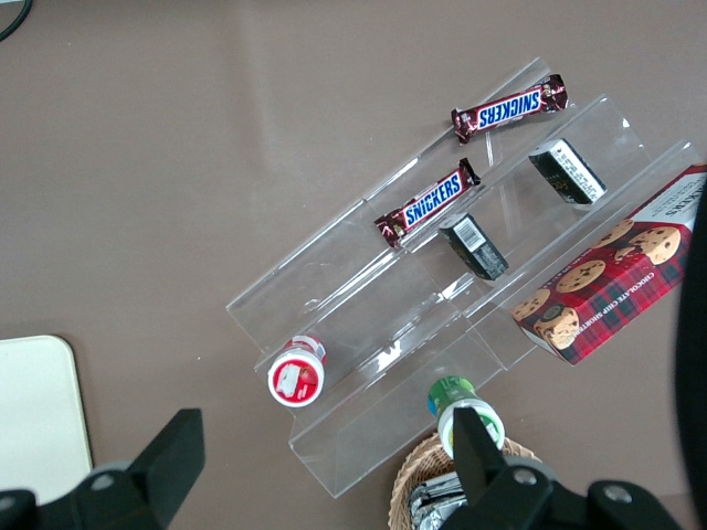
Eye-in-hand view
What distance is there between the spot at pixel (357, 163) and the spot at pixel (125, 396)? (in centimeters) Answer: That's roughly 44.2cm.
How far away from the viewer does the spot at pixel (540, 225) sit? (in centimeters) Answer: 58.6cm, roughly.
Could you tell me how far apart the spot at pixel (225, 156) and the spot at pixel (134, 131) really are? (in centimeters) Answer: About 11.9cm.
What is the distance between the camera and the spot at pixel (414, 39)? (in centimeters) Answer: 56.6cm from the camera.
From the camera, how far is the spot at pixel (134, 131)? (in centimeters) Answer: Maybe 56.6cm.
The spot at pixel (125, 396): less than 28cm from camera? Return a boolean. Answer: false
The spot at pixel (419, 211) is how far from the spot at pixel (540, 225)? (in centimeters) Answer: Just about 18.5cm.
